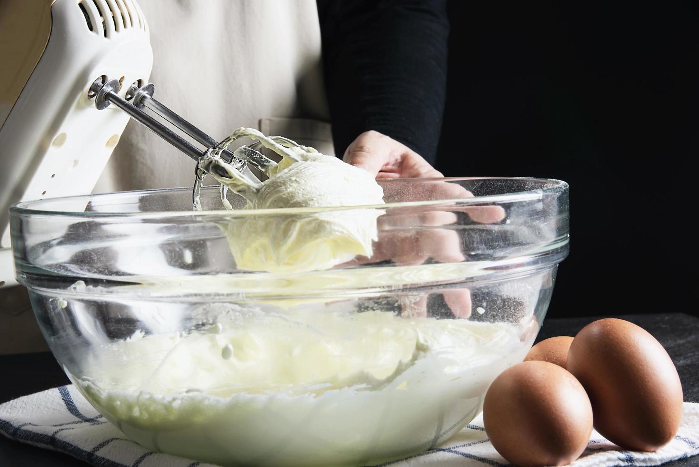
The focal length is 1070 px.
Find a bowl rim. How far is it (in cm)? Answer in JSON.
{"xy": [303, 210], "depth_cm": 43.4}
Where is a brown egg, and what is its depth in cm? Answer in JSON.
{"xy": [627, 383], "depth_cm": 46.7}
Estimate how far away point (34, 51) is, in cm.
54.3
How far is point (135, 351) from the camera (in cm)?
49.1
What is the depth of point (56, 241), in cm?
46.9
